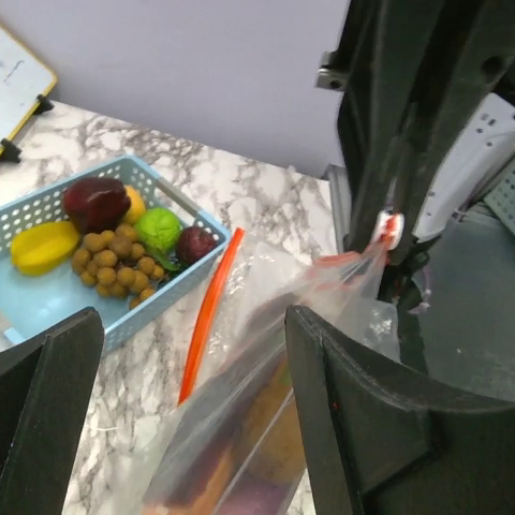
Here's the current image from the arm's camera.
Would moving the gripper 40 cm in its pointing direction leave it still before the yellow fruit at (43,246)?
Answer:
no
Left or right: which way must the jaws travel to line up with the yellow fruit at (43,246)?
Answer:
left
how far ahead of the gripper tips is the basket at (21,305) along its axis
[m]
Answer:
0.208 m or so.
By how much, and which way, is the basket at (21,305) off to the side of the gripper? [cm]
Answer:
Something like 22.4 cm left.
